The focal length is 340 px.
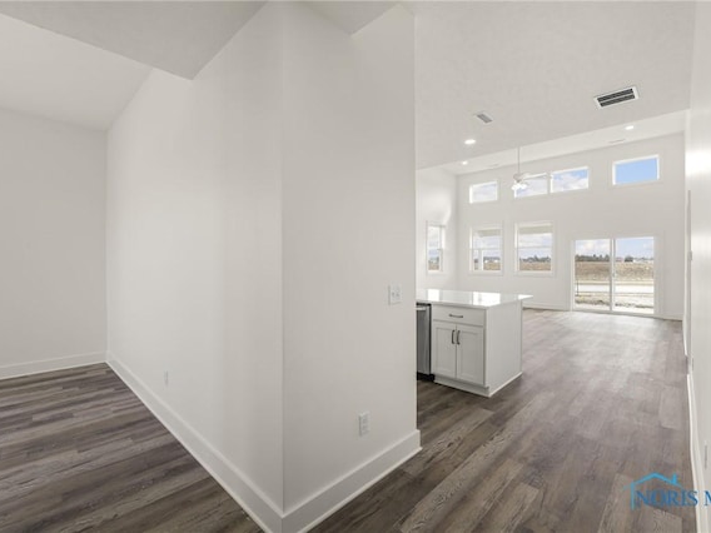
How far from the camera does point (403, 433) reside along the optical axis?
2.27 meters

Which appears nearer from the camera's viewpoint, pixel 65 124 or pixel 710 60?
pixel 710 60

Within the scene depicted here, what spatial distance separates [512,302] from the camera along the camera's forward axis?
11.5 ft

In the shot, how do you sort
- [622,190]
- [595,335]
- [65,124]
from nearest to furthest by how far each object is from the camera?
[65,124] → [595,335] → [622,190]

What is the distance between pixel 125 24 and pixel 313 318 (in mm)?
1898

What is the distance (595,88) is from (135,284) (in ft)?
15.9

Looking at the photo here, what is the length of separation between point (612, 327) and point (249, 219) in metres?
7.33

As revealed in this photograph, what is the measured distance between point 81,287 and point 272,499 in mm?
4309

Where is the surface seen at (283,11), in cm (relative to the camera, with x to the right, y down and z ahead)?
(-34, -122, 163)

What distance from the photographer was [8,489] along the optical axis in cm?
210

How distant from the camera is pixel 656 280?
7.57 meters

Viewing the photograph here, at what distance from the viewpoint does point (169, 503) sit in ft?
6.35

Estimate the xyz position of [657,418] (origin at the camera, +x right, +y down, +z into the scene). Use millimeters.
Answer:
(2495, 1252, 2748)

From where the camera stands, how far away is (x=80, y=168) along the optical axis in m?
4.50

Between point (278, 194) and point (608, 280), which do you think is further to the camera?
point (608, 280)

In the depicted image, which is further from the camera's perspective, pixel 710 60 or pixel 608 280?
pixel 608 280

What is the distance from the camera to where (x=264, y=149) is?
174 cm

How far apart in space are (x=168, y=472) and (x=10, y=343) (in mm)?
3387

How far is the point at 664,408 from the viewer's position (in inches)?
115

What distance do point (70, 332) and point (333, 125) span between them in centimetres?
467

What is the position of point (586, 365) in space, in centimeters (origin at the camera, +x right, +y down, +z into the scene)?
(285, 122, 413)

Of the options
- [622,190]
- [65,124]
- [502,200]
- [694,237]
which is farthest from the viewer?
[502,200]

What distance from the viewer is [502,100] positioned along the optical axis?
10.9 ft
